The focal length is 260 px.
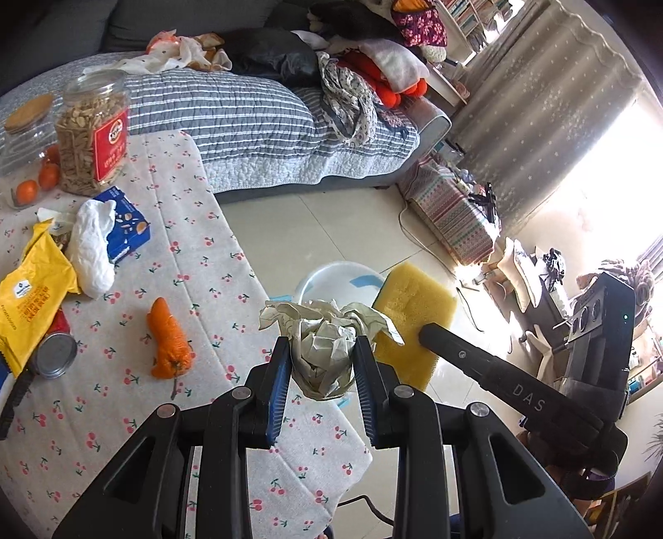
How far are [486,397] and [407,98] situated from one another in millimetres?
1341

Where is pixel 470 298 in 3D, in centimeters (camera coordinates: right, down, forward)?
(77.0, 10.0, 117.5)

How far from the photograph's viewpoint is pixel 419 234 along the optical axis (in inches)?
47.76

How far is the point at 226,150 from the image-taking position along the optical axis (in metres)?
0.469

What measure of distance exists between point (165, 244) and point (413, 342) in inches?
10.34

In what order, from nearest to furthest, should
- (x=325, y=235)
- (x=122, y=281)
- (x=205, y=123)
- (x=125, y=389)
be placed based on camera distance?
(x=125, y=389), (x=122, y=281), (x=205, y=123), (x=325, y=235)

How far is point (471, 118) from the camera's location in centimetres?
160.5

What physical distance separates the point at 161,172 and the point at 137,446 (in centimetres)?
35.8

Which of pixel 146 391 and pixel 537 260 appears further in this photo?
pixel 537 260

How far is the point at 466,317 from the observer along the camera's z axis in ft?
3.536

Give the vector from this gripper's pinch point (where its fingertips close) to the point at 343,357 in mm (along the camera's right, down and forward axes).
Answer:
(9, 2, -16)

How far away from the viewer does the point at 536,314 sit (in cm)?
137.6

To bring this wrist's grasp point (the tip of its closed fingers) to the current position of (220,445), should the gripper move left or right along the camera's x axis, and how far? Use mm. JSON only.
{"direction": "left", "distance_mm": 27}

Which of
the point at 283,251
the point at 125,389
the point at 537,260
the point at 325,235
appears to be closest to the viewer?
the point at 125,389

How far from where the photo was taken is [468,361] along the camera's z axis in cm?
14.1

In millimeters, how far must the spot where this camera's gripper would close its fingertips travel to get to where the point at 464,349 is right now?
94

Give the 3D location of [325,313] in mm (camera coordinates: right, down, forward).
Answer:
(1, 19, 138)

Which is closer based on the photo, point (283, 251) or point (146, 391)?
point (146, 391)

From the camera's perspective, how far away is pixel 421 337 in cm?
16.6

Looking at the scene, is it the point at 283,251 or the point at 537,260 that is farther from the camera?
the point at 537,260

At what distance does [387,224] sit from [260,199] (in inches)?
23.12

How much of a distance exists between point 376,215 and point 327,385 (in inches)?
41.98

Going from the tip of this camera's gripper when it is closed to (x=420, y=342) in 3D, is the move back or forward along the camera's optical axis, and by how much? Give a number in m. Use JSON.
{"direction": "forward", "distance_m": 0.035}

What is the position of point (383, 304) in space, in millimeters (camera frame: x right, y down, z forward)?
(42, 17, 175)

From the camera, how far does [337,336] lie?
120 mm

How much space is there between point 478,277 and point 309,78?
4.218 feet

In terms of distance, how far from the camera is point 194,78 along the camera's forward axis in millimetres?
341
